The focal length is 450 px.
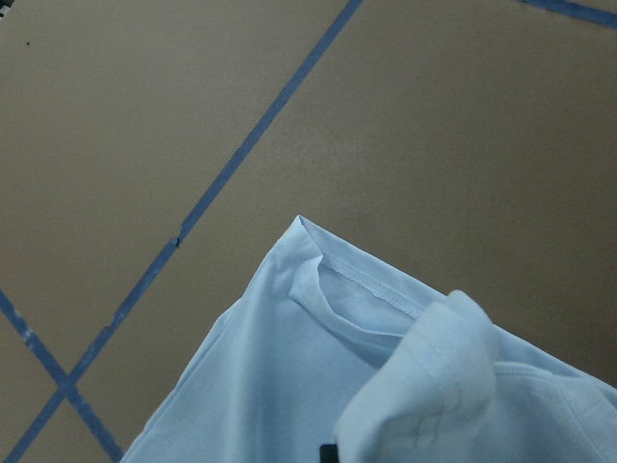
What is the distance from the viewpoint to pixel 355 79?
1.037 feet

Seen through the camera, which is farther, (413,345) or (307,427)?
(307,427)

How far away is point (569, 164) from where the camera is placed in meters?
0.249

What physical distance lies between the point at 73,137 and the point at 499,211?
0.357m

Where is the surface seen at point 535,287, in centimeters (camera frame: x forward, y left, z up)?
(23.4, -11.9, -3.0)

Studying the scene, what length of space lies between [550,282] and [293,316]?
14.3 centimetres

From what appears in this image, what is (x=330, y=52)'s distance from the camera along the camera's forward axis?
332 mm

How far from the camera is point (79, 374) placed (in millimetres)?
310

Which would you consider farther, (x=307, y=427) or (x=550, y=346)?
(x=307, y=427)

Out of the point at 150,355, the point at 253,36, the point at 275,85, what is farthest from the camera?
the point at 253,36

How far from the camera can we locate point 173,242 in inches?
12.62

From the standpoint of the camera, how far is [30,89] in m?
0.445

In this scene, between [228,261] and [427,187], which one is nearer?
[427,187]

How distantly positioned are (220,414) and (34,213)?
0.817 ft

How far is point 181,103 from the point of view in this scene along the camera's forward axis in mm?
367

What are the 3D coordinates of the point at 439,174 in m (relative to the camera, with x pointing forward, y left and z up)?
(0.273, -0.079, 0.034)

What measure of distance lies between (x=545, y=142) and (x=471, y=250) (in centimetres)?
7.7

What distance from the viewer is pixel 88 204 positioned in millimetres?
362

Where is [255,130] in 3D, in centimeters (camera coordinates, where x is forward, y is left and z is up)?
(33.1, 4.0, 7.4)

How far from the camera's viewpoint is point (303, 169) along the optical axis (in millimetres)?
306

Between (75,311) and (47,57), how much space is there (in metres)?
0.284

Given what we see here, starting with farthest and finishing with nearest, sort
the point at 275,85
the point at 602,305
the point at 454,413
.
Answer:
the point at 275,85 > the point at 602,305 > the point at 454,413

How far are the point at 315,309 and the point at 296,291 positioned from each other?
0.016 metres
